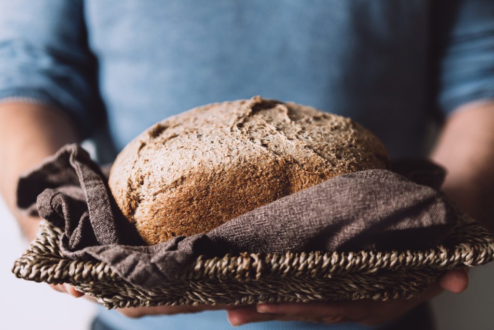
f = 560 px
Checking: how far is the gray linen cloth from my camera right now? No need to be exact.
41 centimetres.

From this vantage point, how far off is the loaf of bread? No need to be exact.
44 centimetres.

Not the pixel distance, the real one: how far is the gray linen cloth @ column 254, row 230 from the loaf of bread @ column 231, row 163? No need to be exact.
6 centimetres.

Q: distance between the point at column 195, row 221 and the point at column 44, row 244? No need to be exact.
12 centimetres.

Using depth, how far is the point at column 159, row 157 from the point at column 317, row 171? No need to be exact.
13 centimetres.

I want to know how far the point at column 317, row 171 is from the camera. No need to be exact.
45 centimetres.

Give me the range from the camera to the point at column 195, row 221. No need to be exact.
45 centimetres.

